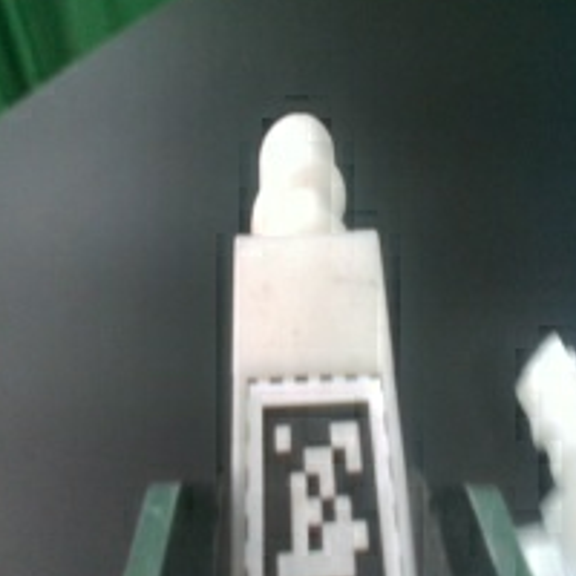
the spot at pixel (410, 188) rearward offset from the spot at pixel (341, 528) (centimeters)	15.4
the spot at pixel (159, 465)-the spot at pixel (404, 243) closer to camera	spot at pixel (159, 465)
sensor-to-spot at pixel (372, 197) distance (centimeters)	22.3
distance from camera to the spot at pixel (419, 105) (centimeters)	24.5
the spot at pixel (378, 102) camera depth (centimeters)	24.4
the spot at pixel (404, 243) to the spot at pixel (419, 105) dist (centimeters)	5.5
